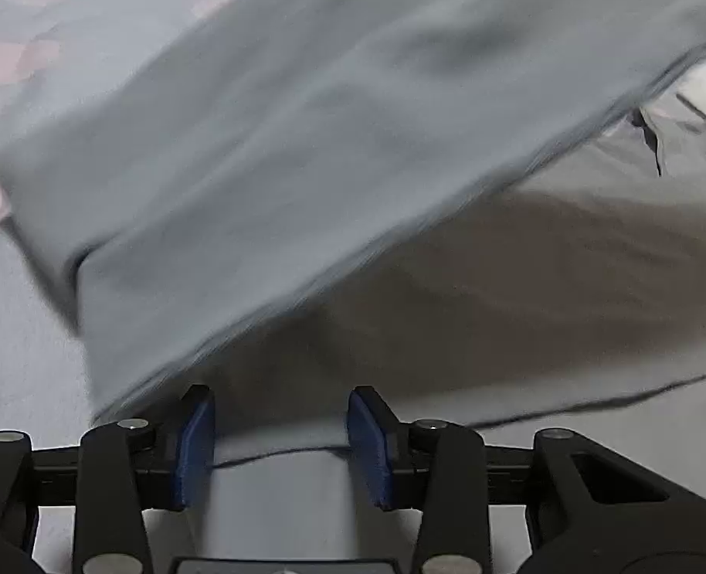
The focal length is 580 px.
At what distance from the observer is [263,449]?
0.161 m

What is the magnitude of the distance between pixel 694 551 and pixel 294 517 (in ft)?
0.382

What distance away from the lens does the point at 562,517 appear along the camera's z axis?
74 mm

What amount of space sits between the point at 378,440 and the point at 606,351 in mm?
137

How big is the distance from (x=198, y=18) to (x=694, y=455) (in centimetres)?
41.2

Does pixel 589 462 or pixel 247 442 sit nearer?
pixel 589 462

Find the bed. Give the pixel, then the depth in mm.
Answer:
(680,443), 189 mm

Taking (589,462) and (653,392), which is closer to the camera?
(589,462)

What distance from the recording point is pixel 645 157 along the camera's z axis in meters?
0.345

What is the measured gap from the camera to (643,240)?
0.873 feet

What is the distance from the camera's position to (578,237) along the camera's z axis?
25.8cm

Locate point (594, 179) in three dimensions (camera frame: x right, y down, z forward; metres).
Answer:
(0.142, -0.060, 0.308)

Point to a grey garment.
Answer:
[398, 96]

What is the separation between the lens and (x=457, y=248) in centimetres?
23.6

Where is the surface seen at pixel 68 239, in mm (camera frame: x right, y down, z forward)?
(-99, -16, 181)

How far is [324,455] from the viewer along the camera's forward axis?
165 millimetres

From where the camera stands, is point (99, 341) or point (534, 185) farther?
point (534, 185)

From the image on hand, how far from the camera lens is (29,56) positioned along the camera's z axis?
0.312 meters

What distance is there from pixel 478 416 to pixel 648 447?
2.83 inches
